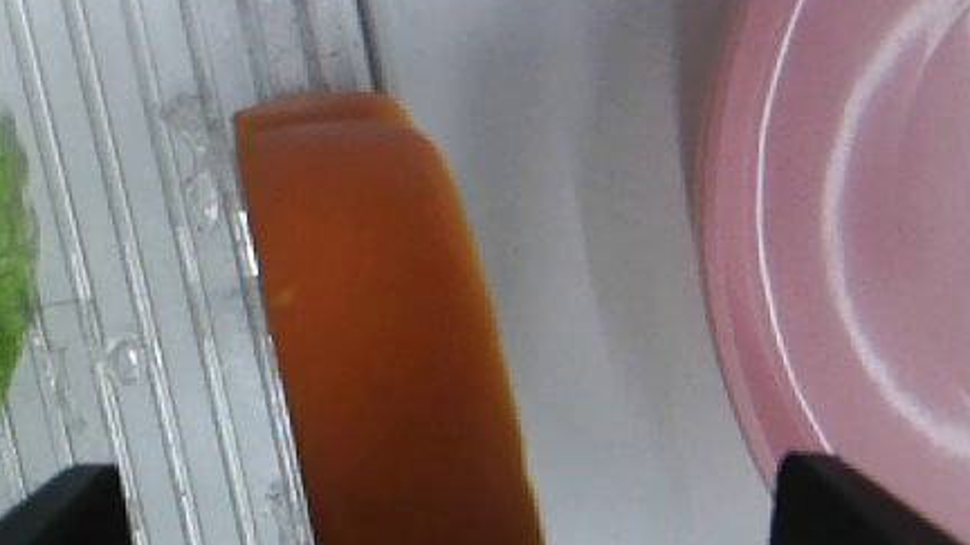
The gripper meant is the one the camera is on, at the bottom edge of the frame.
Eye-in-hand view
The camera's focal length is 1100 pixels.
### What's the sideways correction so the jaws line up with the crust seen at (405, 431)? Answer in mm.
left: 3 millimetres

